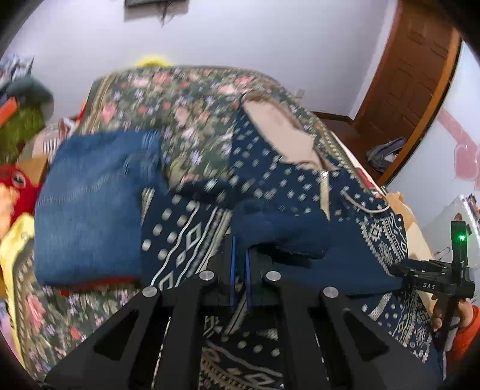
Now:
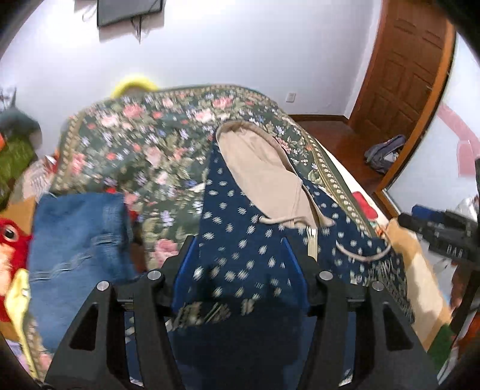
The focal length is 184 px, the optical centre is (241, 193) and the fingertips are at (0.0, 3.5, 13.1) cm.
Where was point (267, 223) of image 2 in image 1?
[286, 163]
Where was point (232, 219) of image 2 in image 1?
[257, 156]
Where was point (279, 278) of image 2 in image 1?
[297, 207]
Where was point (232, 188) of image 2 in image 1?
[257, 136]
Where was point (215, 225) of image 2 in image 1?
[244, 159]
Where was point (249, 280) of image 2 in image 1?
[272, 202]
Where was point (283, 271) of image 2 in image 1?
[300, 202]
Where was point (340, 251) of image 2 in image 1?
[346, 199]
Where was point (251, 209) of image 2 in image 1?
[273, 152]
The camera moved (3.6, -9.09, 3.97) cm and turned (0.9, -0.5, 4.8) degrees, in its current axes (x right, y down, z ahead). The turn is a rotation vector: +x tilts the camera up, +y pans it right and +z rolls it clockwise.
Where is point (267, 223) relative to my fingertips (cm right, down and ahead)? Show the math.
Same point in image 1: (286, 163)
Lens distortion: small
Corrected for the turn = (286, 163) rotated by (-0.9, 0.5, -4.8) degrees = (285, 162)
Parallax in y = 162 - 223 = -61 px
Pixels from centre = 162 - 193 = -31 px
Depth = (focal length * move down - pixels from centre * move ahead) / parallax = (184 * (-9.09) - (-31) * 3.97) / (-61) = (-1672.56 - (-123.07)) / (-61) = -1549.49 / (-61) = 25.4 cm
Right of the camera ≈ 3.8 cm
Down from the camera ≈ 4.2 cm
From the fingertips = (right, down, depth) - fingertips = (3.8, 4.2, 25.4) - (0.0, 3.5, 13.1) = (3.8, 0.7, 12.3) cm
Would closing now pinch that exact spot? no
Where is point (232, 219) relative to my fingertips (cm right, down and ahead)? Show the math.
Same point in image 1: (257, 156)
Lens distortion: small
Corrected for the turn = (257, 156) rotated by (-0.9, 0.5, -4.8) degrees = (256, 158)
Parallax in y = 158 - 219 = -61 px
Pixels from centre = 158 - 193 = -35 px
Depth = (focal length * move down - pixels from centre * move ahead) / parallax = (184 * (-9.09) - (-35) * 3.97) / (-61) = (-1672.56 - (-138.95)) / (-61) = -1533.61 / (-61) = 25.1 cm
Right of the camera = (x - centre x) * depth / focal length = (232 - 241) * 25.1 / 184 = -1.2 cm
Down from the camera = (y - centre y) * depth / focal length = (219 - 193) * 25.1 / 184 = 3.5 cm
From the fingertips = (right, down, depth) - fingertips = (-1.2, 3.5, 25.1) - (0.0, 3.5, 13.1) = (-1.2, 0.0, 12.0) cm
Would closing now pinch that exact spot? no
